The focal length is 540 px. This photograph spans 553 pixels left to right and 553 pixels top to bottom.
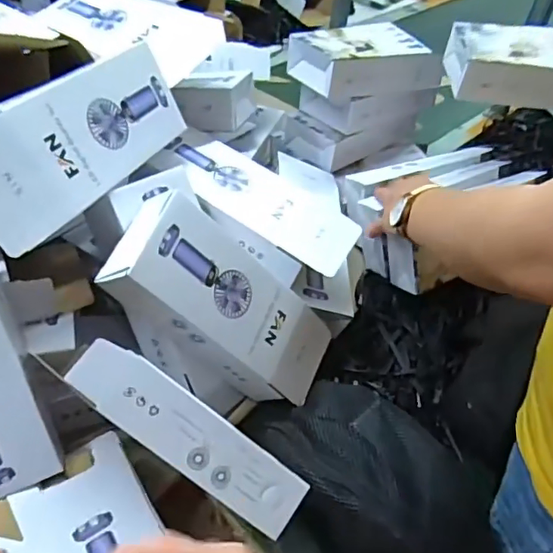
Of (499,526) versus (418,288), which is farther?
(418,288)

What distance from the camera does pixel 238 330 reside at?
1.682ft

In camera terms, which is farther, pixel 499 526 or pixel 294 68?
pixel 294 68

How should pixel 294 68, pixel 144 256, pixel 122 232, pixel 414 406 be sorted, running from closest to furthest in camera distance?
pixel 144 256 → pixel 122 232 → pixel 414 406 → pixel 294 68

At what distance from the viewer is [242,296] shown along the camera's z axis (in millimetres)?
517

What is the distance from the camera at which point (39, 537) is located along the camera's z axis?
0.426 metres

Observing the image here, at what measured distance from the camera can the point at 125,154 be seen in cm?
50.9

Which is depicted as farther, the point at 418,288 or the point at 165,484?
the point at 418,288

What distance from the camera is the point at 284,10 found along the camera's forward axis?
1.310 m

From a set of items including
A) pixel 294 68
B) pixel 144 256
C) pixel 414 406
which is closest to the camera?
pixel 144 256

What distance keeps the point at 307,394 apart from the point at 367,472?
0.112 meters

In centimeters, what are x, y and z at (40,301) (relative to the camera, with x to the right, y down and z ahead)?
(-22.0, 2.4, 49.9)

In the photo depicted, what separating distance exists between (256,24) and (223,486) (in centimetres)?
113.7

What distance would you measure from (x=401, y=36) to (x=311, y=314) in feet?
1.602

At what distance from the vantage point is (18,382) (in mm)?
429

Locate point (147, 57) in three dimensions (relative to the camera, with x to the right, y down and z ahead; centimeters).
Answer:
(-13.0, -22.2, 54.2)

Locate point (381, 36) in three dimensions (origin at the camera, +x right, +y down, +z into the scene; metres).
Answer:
(0.156, -0.357, 0.798)

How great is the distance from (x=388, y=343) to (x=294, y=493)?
0.260 meters

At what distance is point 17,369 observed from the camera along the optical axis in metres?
0.428

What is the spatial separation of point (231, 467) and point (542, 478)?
266 millimetres

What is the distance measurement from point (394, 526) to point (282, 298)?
0.235 metres

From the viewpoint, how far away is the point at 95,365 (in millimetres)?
407

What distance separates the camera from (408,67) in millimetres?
766
